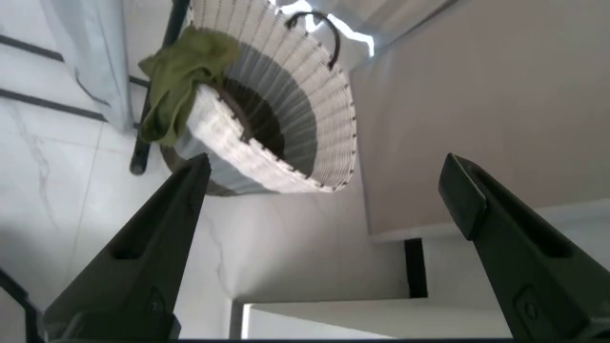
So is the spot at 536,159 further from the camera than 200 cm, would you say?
No.

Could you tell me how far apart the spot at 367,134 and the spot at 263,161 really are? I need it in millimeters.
That's roughly 836 mm.

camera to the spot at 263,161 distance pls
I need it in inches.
About 23.9 in.

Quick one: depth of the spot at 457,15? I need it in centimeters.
The depth is 111.3 cm.

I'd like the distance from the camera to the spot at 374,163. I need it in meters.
That's 1.296 m.

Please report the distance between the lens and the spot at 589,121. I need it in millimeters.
Its depth is about 773 mm.

